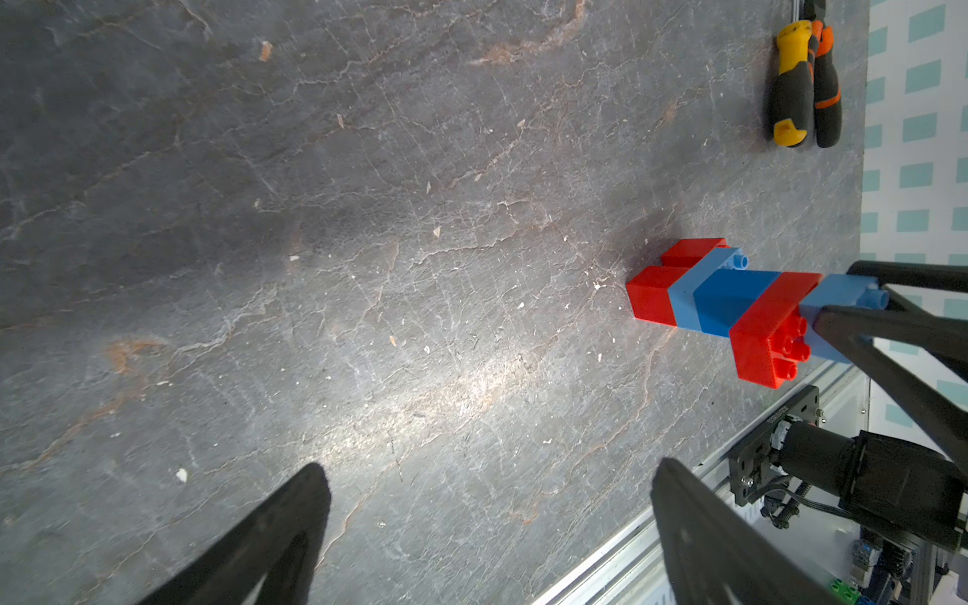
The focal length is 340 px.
Find the left/right offset of the small blue brick at (848, 291) relative to the tips of the gripper. Use cm.
The side-to-side move that centers the gripper on the small blue brick at (848, 291) is 18.7 cm right.

What's the camera depth reading for the small blue brick at (848, 291)? Use cm.
From the viewpoint of this photo, the small blue brick at (848, 291) is 17.4 cm away.

Based on the wrist camera, what up or down move of the end effector aligns it with the small blue brick at (848, 291)? Use cm.
Relative to where the jaws point in the wrist view, the small blue brick at (848, 291) is 1.1 cm up.

